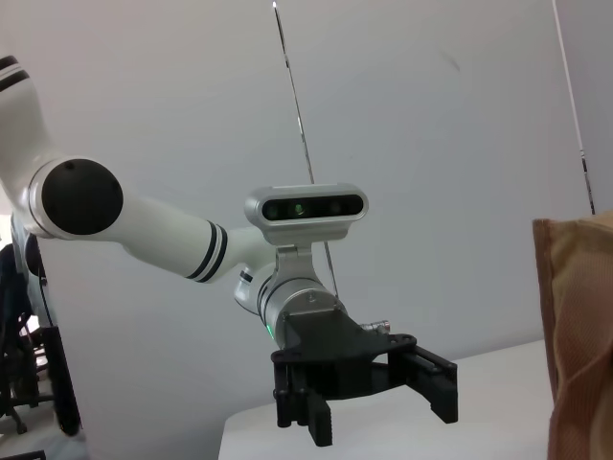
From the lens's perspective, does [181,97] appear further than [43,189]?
Yes

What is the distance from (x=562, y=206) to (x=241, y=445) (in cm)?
57.7

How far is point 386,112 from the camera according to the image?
843 millimetres

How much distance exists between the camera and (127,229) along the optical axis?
463 mm

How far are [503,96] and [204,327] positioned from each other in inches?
21.71

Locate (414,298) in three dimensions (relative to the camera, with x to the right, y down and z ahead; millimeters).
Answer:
(151, 100, 863)

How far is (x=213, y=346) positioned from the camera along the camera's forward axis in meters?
0.836

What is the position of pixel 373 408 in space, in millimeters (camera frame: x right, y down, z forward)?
(78, 230, 755)

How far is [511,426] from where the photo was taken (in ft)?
2.071

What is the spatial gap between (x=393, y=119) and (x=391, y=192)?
106 mm

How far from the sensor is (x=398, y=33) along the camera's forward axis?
2.748 ft

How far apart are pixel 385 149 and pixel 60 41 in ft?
1.536

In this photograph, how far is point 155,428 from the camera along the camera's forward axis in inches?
32.79

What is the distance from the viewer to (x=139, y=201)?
0.469m

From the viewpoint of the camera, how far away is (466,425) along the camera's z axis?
25.78 inches

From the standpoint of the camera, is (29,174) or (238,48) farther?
(238,48)

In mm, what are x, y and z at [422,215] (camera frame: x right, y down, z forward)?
(163, -24, 860)

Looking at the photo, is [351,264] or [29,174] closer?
[29,174]

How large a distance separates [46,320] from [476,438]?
58.1cm

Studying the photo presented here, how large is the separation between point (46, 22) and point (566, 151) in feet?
2.491

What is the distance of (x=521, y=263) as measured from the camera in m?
0.879
